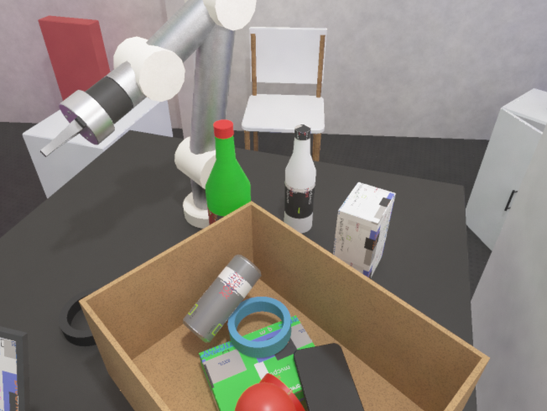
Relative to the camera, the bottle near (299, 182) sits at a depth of 0.830 m.
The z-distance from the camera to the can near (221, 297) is 0.648 m.
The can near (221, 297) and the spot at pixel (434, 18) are 2.548 m apart.
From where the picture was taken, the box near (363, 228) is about 0.719 m away.
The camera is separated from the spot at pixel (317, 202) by 0.994 m.
